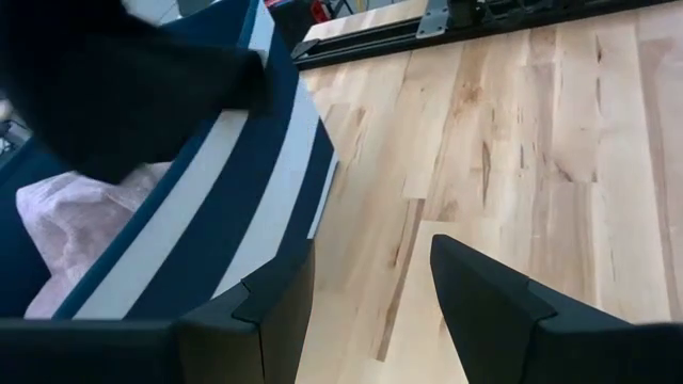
Looking at this photo, is the spot at 237,74 farther from the camera than the spot at 269,67?
1) Yes
2) No
-> 2
Taking depth into account, what's the distance between the spot at 164,181 and the spot at 378,341?
1) 17.8 cm
2) 59.2 cm
3) 26.6 cm
4) 39.7 cm
-> 3
Please report how much more distance separates the camera from the spot at 378,341 than from the spot at 59,227.
1) 8.0 cm
2) 2.0 cm
3) 5.1 cm
4) 3.2 cm
-> 1
Tell which is farther away: the spot at 164,181 or the spot at 544,172.
1) the spot at 544,172
2) the spot at 164,181
-> 1
What distance is there between the spot at 59,227 and the spot at 237,74?
1) 201.9 cm
2) 42.8 cm
3) 93.0 cm
4) 19.7 cm
-> 4
